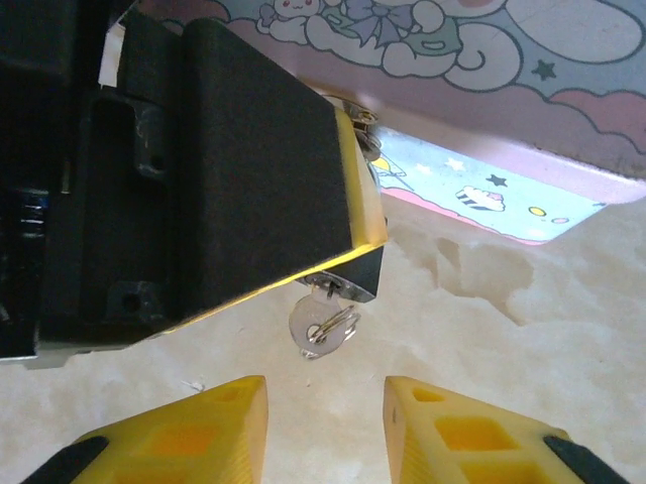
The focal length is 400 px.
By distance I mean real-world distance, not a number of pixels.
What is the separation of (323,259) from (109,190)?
4.0 cm

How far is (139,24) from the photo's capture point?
0.243 ft

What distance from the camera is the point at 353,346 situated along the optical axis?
0.535 ft

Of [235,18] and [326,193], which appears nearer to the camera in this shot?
[326,193]

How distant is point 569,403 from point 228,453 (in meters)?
0.139

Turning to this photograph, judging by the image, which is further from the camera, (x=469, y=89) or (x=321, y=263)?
(x=469, y=89)

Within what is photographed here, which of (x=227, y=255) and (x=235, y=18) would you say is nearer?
(x=227, y=255)

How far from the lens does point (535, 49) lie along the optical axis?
3.98 inches

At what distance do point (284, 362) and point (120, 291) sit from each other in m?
0.115

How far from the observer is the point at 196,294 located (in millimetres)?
64

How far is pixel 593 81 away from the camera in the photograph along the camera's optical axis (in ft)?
0.317

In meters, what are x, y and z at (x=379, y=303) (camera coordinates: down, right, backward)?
(0.024, 0.023, -0.166)

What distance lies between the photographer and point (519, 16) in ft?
0.340

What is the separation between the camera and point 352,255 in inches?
3.51

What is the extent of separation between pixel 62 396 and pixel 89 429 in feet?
0.067

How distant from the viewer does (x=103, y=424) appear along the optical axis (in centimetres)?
17.2

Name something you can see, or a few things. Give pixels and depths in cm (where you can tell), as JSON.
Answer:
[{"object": "padlock", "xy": [342, 286], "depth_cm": 11.6}, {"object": "small key", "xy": [322, 325]}]

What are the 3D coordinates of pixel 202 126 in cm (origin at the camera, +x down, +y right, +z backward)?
(-2.2, -2.2, -7.1)
